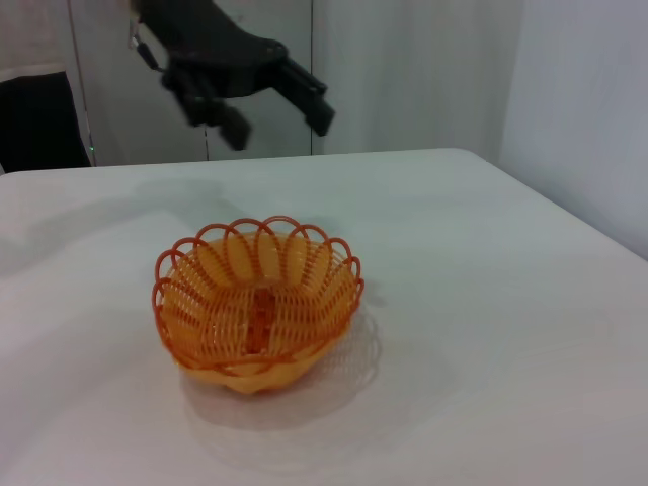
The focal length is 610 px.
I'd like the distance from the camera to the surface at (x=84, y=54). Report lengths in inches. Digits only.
62.3
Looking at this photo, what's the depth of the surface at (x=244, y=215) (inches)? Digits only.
25.7
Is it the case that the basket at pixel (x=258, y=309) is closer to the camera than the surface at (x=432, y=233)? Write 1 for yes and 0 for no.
1
